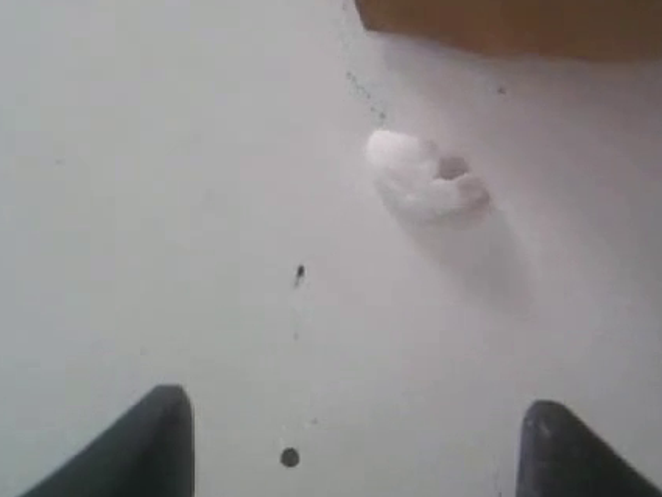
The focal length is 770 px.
When the surface at column 581, row 441 and the surface at column 511, row 237 are compared by camera distance, the farther is the surface at column 511, row 237.
Between the surface at column 443, row 136 and the surface at column 511, row 237, the distance is 1.1 inches.
The photo places the surface at column 11, row 97 at a depth of 6.8 inches.
In this image, the depth of the surface at column 555, row 259 is roughly 7.1 inches.
The surface at column 66, row 53 appears at a camera distance of 6.9 inches.
The surface at column 332, row 239 appears at a camera distance of 7.0 inches.
The distance from the camera to the surface at column 443, row 136 is 7.1 inches.
